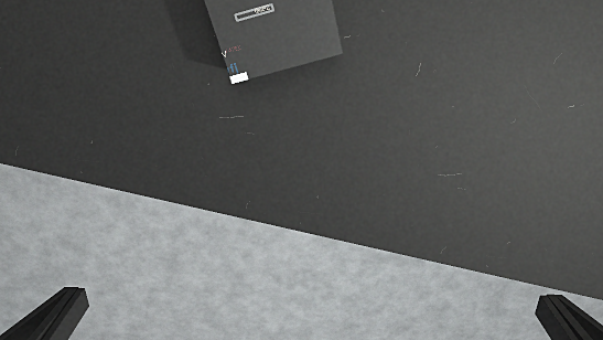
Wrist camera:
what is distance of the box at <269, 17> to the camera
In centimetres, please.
30.3cm.
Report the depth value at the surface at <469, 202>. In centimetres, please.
43.0cm.
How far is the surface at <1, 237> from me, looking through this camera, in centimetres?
155.3cm.
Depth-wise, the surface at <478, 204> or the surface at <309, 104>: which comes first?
The surface at <309, 104>.
